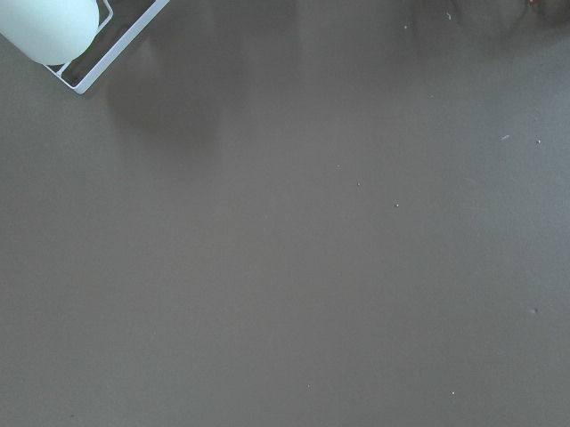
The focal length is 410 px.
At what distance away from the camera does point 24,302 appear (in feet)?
1.32

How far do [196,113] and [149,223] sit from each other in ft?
0.39

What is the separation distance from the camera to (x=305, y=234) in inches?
15.84

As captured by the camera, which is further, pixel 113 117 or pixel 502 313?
pixel 113 117

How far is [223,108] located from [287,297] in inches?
7.80

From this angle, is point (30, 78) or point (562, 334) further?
point (30, 78)

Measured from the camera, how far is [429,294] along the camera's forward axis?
393mm

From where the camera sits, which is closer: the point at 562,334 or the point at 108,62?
the point at 562,334

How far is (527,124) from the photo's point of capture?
16.07 inches

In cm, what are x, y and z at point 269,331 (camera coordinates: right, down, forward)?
(-1.5, 11.0, 39.3)

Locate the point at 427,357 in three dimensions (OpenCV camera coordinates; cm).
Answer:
(13.3, 13.2, 38.7)

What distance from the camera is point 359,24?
42.4cm

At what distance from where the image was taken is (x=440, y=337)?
1.276 ft

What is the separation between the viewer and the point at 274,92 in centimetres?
41.8

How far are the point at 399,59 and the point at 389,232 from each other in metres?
0.18

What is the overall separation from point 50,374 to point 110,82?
11.60 inches

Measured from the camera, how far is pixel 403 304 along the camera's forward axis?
0.39 metres

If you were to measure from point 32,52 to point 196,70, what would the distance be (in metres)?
0.14

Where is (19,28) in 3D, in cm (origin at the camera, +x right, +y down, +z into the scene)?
(-20.2, -14.2, 31.2)

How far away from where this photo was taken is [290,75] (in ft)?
1.38

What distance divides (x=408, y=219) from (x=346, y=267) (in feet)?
0.25
